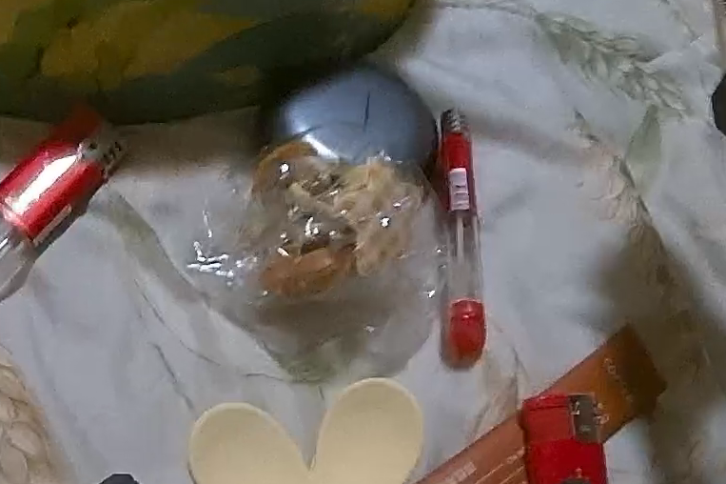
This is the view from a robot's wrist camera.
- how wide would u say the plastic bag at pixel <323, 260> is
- 7.4 cm wide.
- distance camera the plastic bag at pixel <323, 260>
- About 18.3 cm from the camera.
